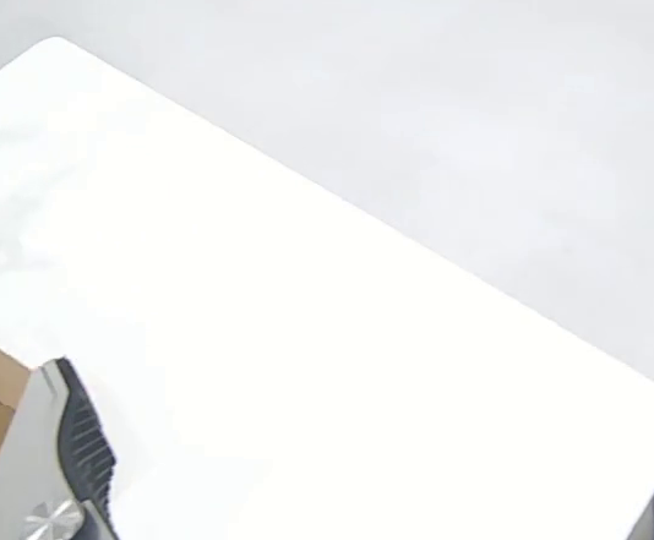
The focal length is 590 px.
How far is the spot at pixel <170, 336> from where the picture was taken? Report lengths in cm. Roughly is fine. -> Looks like 45 centimetres.
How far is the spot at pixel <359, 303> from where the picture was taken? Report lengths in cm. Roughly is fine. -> Looks like 42 centimetres.
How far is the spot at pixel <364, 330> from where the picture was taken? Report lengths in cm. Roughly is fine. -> Looks like 40 centimetres.
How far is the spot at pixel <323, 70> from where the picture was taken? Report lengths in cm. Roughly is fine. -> Looks like 164 centimetres.
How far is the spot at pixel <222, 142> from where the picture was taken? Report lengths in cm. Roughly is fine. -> Looks like 57 centimetres.
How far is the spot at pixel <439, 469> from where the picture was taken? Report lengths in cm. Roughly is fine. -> Looks like 33 centimetres.
